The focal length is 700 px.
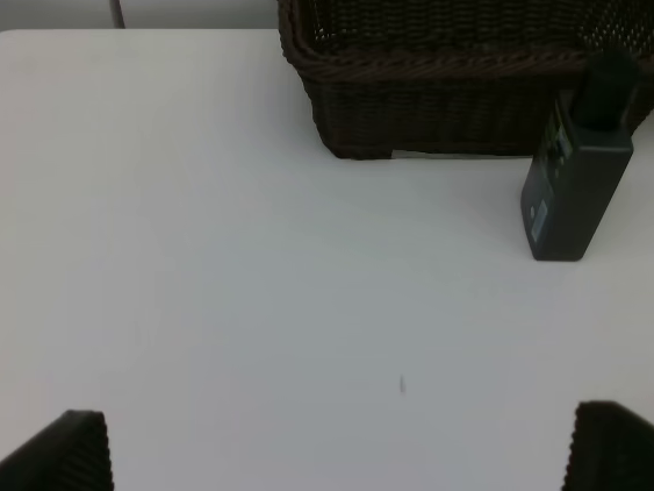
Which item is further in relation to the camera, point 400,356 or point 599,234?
point 599,234

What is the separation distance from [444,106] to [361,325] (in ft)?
0.54

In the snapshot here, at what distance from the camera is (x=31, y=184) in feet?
1.68

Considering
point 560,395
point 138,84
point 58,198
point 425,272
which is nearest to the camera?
point 560,395

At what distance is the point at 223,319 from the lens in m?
0.44

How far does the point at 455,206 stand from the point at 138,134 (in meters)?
0.25

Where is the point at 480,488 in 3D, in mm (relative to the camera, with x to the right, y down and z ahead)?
(81, 129, 375)

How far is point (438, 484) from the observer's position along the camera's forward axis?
37.5 centimetres

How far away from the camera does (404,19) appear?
0.62 m

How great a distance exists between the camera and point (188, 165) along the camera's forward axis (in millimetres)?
531

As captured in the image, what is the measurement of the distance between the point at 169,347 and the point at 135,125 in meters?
0.21

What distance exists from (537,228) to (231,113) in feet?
0.84

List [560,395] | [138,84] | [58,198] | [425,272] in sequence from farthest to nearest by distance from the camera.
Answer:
1. [138,84]
2. [58,198]
3. [425,272]
4. [560,395]

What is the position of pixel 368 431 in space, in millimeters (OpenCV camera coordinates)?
(23, 104, 394)

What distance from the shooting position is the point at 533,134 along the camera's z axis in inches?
20.49

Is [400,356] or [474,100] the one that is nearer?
[400,356]

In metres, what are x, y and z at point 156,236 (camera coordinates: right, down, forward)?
(-0.117, -0.006, 0.484)

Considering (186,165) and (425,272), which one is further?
(186,165)

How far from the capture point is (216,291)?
1.493ft

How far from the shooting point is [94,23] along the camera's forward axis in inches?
26.71

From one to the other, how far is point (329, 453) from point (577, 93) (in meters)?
0.25

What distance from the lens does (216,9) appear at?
0.67m

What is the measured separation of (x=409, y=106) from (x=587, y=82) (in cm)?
12.5
